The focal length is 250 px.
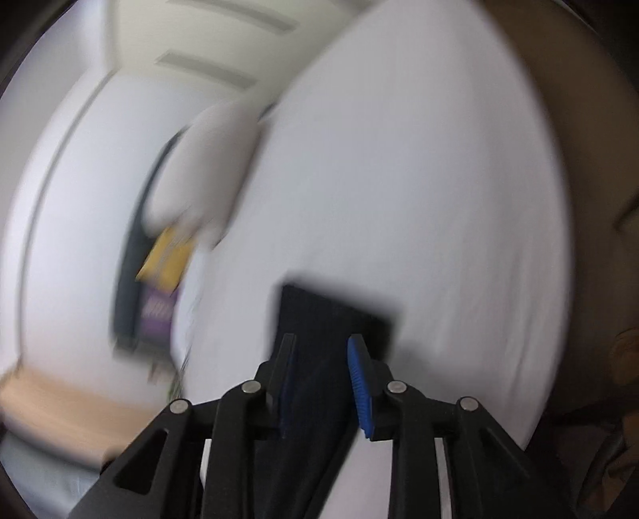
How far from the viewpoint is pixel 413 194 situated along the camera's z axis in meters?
0.19

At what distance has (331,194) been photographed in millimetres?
298

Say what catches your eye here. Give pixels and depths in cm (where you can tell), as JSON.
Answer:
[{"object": "black jeans", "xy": [320, 319]}, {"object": "white bed sheet", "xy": [419, 180], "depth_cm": 18.8}]

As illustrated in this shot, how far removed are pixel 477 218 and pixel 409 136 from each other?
0.404 ft

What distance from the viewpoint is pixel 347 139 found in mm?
306

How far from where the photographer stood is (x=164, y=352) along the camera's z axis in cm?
159.3

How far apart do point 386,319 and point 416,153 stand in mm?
151

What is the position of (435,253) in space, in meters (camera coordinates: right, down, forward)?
(0.078, -0.016, 0.161)

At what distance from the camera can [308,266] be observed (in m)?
0.30

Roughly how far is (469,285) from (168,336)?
1.70 metres

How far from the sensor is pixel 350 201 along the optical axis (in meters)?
0.26

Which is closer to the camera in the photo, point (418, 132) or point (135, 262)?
point (418, 132)

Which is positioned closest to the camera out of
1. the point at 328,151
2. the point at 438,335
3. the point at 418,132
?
the point at 438,335

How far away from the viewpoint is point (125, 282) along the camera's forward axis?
1422mm

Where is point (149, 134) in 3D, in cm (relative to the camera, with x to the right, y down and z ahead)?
(-144.3, -116.9, 142.4)

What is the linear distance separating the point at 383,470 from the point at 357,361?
117mm

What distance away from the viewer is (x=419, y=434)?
2.16 inches

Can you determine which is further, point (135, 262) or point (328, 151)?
point (135, 262)
